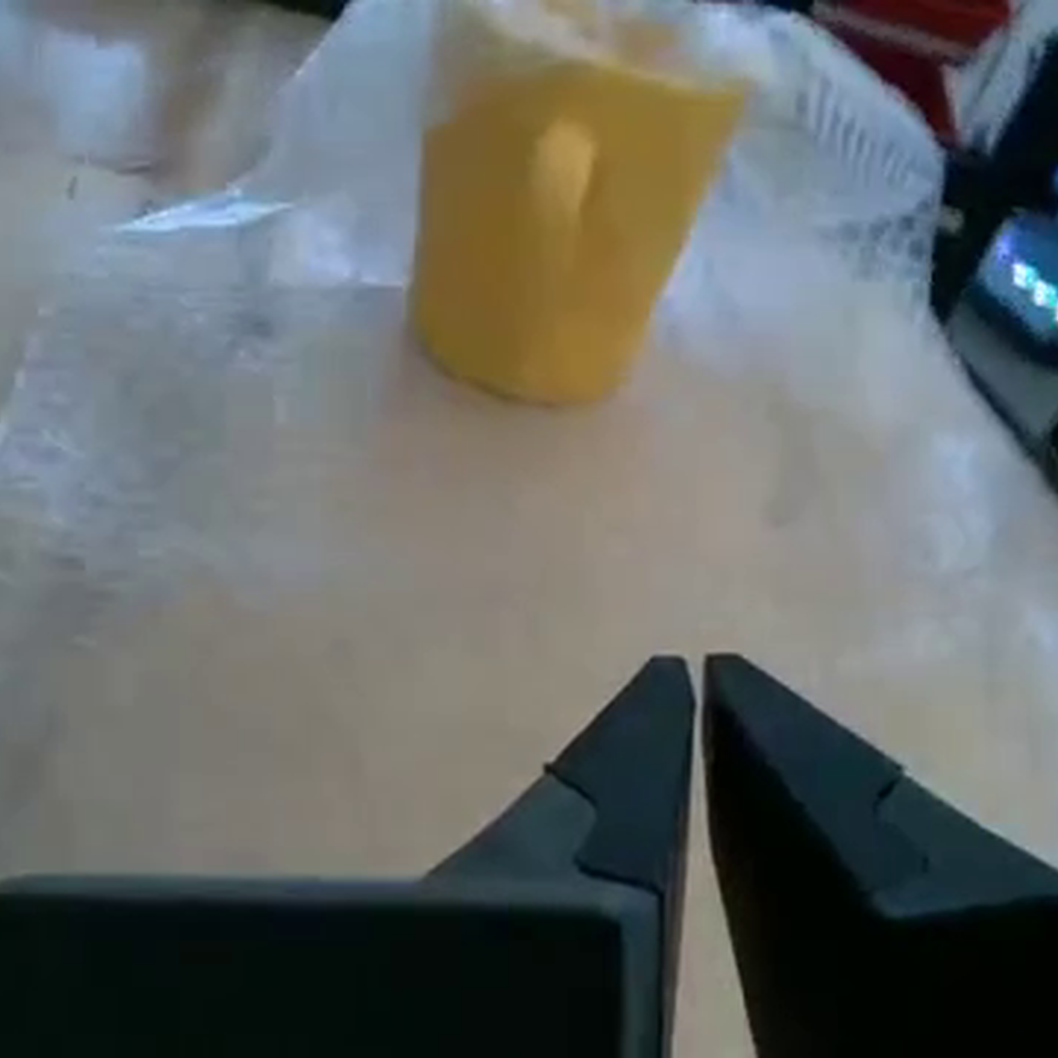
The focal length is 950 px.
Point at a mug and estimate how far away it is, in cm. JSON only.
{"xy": [545, 192], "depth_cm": 25.1}
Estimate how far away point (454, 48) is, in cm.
24.4
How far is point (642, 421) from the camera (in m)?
0.31
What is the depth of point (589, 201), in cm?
25.2
